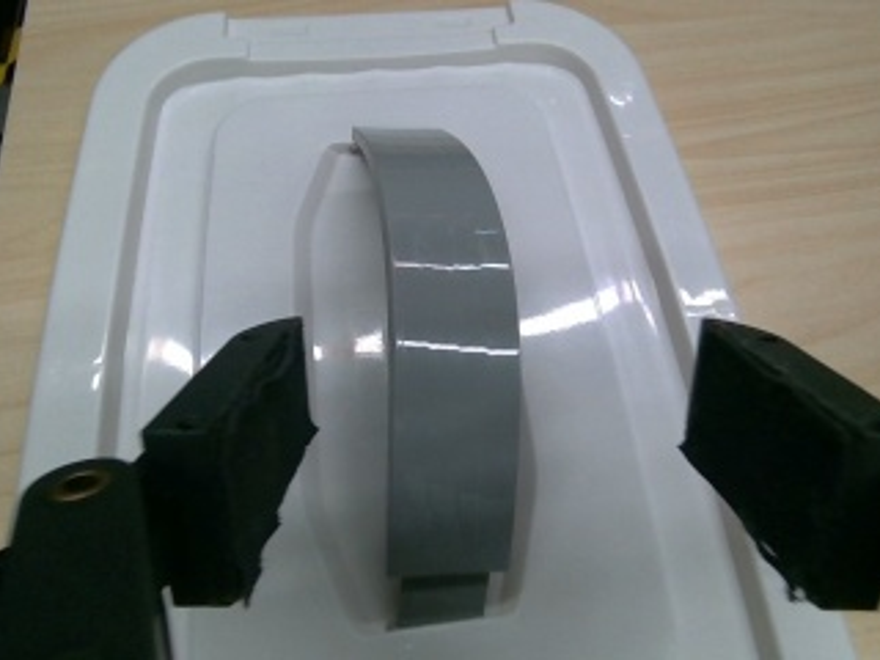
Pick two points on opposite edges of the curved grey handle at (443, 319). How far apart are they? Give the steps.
Real span ≈ 11.1 cm
Opposite edges: (429, 130), (466, 618)
Span in pixels = √((466 - 429)² + (618 - 130)²) = 489 px
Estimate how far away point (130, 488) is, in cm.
6.5
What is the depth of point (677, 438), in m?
0.149
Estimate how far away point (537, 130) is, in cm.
18.6
